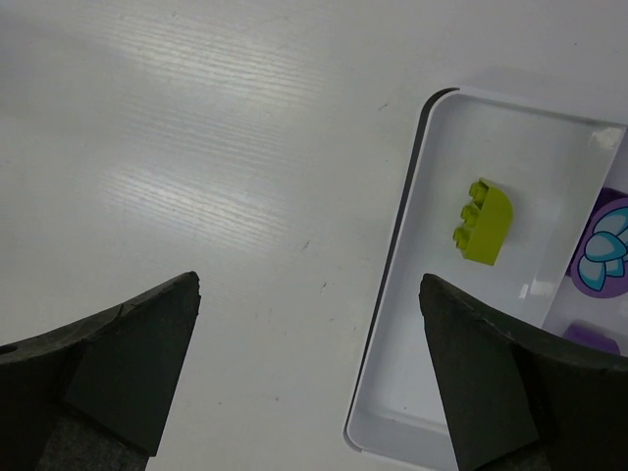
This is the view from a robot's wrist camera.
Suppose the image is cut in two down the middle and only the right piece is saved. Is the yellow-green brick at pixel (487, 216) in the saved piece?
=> yes
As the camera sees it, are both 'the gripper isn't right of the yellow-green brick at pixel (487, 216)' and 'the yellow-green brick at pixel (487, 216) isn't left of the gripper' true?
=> yes
